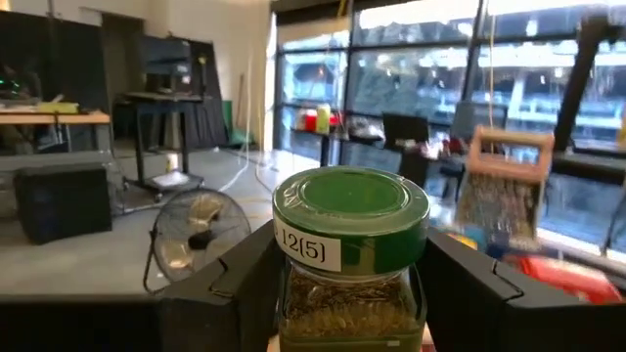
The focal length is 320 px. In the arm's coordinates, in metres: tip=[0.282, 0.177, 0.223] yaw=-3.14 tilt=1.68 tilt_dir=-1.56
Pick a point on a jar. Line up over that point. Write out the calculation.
Jar: at (350, 210)
Where the gripper would land: (345, 234)
Offset right in the image: about -0.003 m
Offset up in the image: about -0.023 m (measured in the arm's xy plane; from this camera angle, the point appears above the landing spot)
Image right, in the arm's axes = (cos(yaw), sin(yaw)) = (cos(-3.14), sin(-3.14)) = (-1.000, -0.002)
Image up, in the arm's axes = (-sin(yaw), cos(yaw)) = (0.002, -1.000)
Move = offset right * image right + offset up * image up = -0.003 * (-1.000, -0.002) + (-0.023) * (0.002, -1.000) = (0.003, 0.023) m
New position = tip + move = (0.282, 0.177) + (0.003, 0.023) = (0.285, 0.200) m
Distance to move = sqrt(0.003^2 + 0.023^2) = 0.023 m
Already lined up (within 0.02 m)? 0.023 >= 0.02, so no
